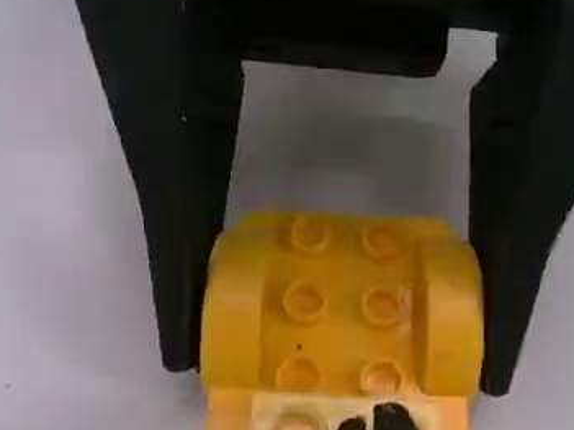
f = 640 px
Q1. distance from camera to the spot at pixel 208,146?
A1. 12.9 centimetres

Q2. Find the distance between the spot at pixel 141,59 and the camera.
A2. 11.0 centimetres

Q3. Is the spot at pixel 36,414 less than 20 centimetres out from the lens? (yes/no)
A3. yes

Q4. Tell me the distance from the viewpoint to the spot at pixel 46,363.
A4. 15.1 centimetres

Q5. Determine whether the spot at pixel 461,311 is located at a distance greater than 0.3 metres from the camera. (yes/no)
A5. no

